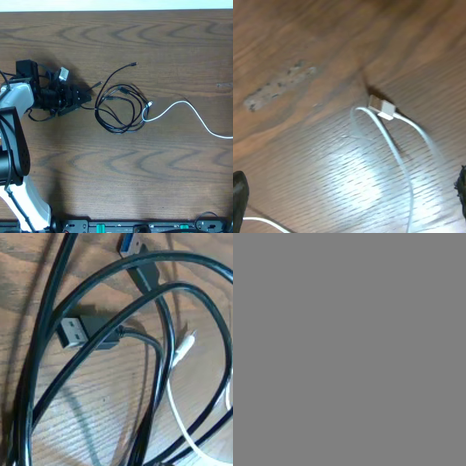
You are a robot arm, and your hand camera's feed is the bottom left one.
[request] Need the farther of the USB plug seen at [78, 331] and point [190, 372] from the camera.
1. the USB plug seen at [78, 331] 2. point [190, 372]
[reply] 2
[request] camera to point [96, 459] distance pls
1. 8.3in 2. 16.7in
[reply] 1
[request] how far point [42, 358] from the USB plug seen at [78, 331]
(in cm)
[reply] 2.1cm.
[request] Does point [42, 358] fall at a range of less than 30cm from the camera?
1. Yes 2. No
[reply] 1
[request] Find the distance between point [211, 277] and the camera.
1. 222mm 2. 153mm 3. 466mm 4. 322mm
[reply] 4
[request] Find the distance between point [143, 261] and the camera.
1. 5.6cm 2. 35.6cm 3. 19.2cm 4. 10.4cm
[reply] 3
